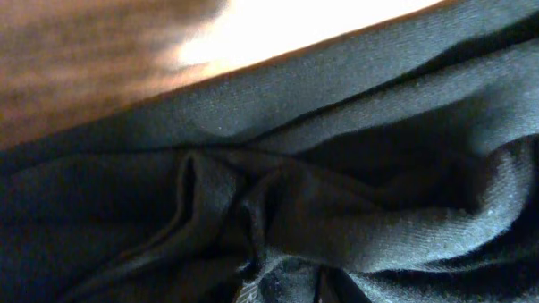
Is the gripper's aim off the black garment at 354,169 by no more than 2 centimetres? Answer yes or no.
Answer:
No
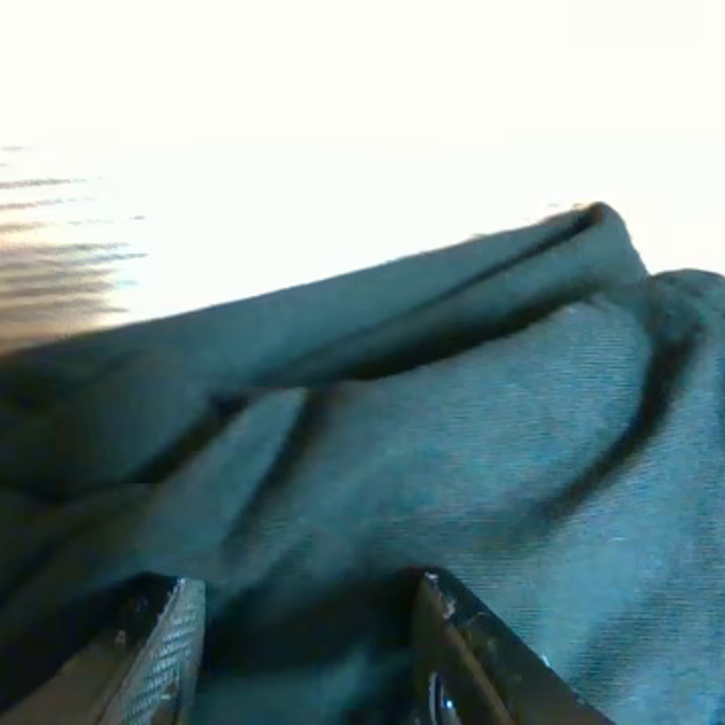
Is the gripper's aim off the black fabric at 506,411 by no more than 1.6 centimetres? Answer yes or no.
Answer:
No
